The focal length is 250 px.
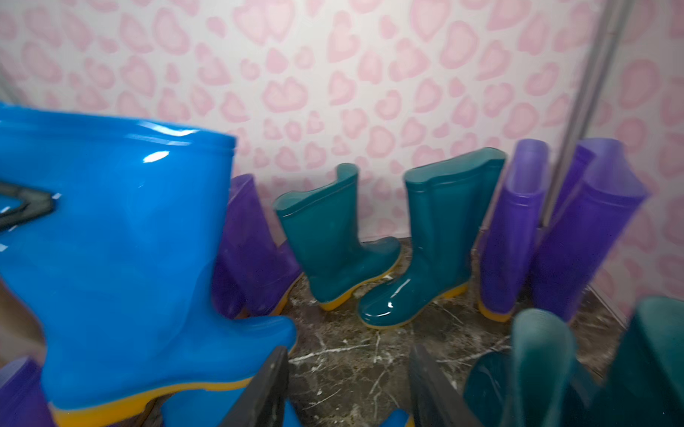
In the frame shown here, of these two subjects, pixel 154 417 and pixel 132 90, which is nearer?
pixel 154 417

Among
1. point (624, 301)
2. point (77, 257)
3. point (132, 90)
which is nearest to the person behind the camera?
point (77, 257)

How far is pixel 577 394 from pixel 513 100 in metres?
0.487

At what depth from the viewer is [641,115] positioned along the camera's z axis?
16.39 inches

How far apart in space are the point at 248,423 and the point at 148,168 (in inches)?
8.65

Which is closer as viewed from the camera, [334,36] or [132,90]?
[334,36]

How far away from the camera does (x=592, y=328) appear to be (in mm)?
421

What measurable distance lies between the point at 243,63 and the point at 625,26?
694 mm

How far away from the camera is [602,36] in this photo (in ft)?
1.437

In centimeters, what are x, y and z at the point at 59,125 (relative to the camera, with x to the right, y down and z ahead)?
(-20.9, -6.1, 18.9)

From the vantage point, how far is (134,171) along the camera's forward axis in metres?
0.208

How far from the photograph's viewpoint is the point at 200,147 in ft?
0.740

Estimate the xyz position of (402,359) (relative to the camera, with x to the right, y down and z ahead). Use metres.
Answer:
(0.106, 0.239, 0.436)

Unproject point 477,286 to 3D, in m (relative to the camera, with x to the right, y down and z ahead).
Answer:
(0.285, 0.144, 0.523)

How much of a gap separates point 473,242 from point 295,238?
321 millimetres

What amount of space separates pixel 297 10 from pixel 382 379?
0.634 metres

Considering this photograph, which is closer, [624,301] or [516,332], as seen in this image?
[516,332]

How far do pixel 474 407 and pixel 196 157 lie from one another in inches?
17.62

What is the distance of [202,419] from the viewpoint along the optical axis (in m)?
0.346

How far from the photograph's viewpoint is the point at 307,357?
1.539 ft

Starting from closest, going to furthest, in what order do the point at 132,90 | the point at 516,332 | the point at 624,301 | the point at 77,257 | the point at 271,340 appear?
the point at 516,332 < the point at 77,257 < the point at 271,340 < the point at 624,301 < the point at 132,90

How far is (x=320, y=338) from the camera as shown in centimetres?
49.3

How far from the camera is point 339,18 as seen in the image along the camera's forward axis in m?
0.475
